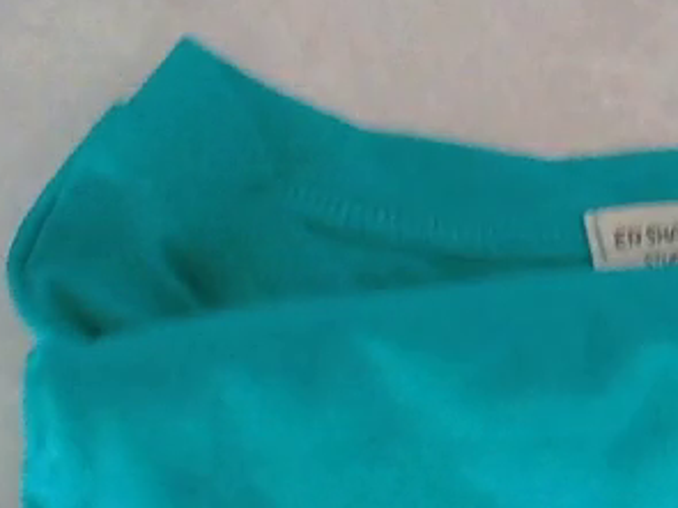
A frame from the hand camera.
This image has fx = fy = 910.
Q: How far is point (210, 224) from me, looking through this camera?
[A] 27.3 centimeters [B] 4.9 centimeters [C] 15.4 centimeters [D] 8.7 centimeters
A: [C]
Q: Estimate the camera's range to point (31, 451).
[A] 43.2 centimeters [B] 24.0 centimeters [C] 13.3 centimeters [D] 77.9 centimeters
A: [C]
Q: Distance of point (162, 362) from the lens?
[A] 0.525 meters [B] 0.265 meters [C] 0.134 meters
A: [C]
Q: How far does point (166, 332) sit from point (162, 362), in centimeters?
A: 0.5 centimeters
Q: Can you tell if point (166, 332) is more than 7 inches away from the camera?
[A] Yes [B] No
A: [B]
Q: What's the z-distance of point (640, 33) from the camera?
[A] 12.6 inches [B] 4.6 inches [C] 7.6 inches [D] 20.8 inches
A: [C]
